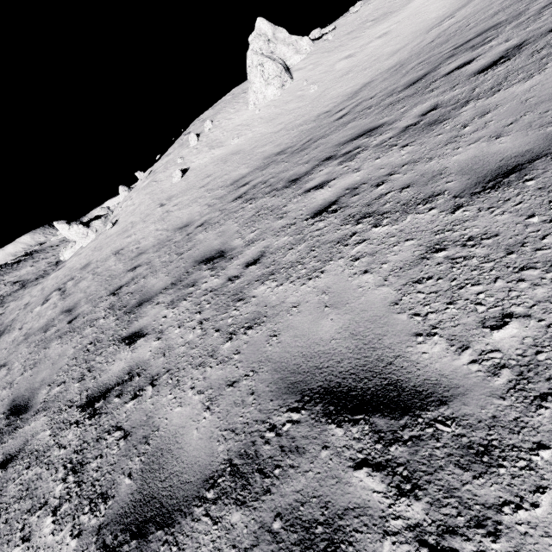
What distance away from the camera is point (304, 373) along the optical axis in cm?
216

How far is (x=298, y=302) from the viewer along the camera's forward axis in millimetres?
2879

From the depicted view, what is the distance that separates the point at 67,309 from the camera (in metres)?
8.26

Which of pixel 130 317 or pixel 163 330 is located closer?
pixel 163 330

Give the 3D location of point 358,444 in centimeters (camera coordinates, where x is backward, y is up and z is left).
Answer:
(-158, -96, -47)

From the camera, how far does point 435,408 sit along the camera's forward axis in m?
1.49

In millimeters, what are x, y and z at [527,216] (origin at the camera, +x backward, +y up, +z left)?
(-2074, 450, -1889)

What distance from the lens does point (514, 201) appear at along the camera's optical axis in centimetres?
225

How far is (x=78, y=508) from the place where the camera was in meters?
2.33

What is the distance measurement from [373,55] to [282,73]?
4952mm

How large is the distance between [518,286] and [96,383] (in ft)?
16.0

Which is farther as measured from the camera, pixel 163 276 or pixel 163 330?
pixel 163 276

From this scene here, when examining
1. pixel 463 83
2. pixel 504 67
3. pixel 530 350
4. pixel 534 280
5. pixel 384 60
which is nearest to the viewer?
pixel 530 350

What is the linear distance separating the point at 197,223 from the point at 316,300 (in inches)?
245

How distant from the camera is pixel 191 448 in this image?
7.18 feet

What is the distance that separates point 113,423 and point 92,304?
17.4ft

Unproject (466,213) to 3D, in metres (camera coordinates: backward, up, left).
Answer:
(-2.46, 0.56, -1.70)

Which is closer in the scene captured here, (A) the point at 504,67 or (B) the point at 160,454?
(B) the point at 160,454

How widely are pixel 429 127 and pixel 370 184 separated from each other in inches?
59.8

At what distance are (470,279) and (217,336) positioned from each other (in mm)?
2530

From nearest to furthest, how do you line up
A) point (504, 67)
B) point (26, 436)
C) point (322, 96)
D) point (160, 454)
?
point (160, 454) < point (26, 436) < point (504, 67) < point (322, 96)

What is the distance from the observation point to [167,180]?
15352mm

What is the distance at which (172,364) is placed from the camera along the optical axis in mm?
3299
